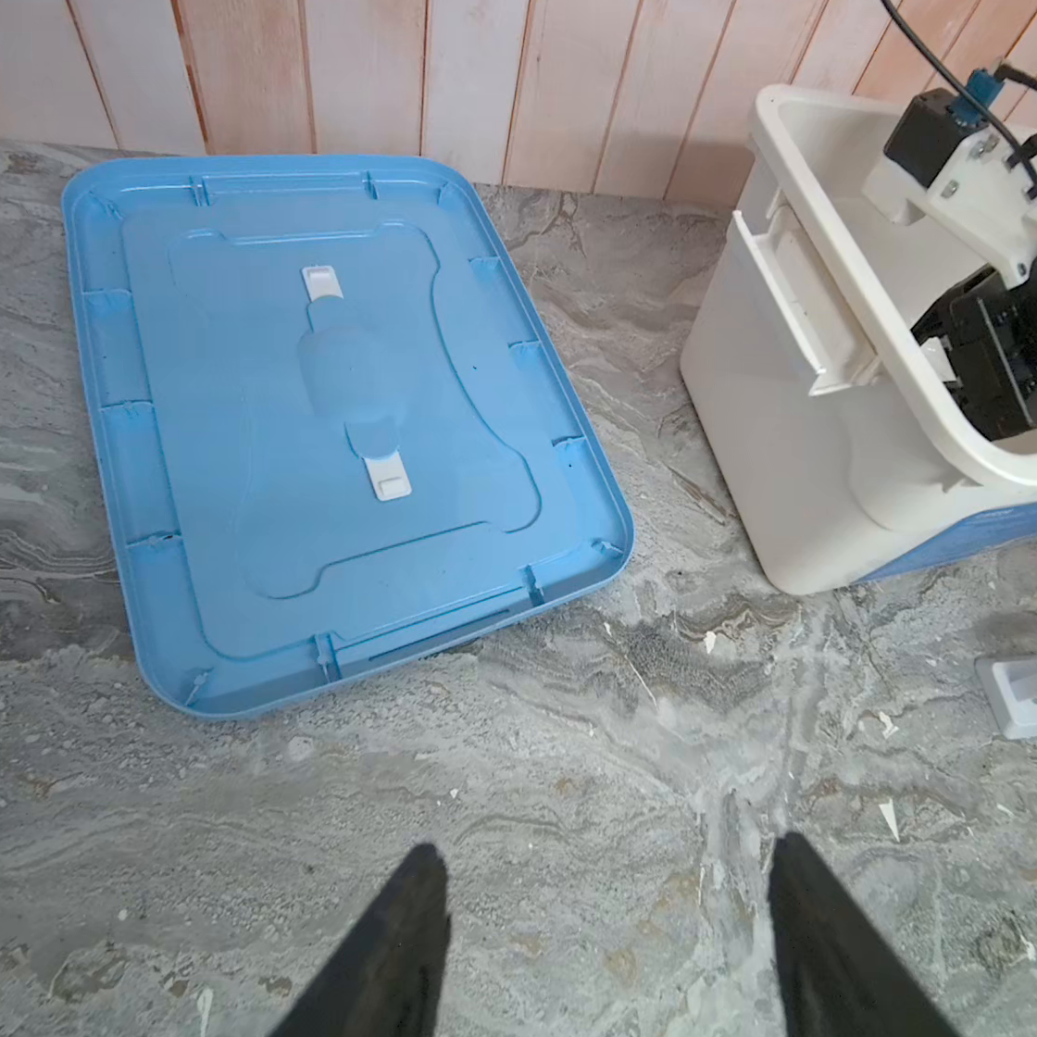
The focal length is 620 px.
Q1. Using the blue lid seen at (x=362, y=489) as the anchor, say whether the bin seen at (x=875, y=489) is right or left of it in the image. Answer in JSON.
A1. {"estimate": "right"}

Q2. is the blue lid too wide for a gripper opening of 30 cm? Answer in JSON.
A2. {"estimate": false}

